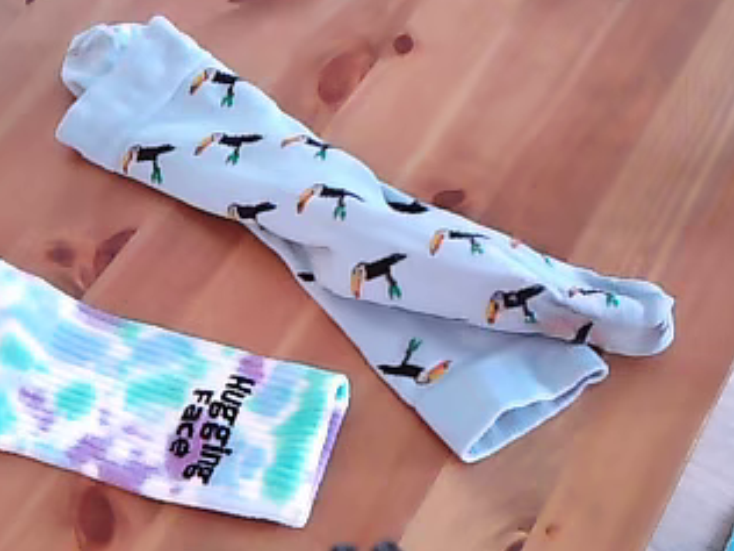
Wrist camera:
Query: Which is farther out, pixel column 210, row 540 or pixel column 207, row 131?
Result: Pixel column 207, row 131
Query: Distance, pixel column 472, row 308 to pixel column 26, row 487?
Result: 8.1 inches
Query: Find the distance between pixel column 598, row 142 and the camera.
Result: 21.0 inches
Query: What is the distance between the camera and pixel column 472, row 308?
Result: 17.8 inches
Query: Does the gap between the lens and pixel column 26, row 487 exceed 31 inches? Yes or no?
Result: No
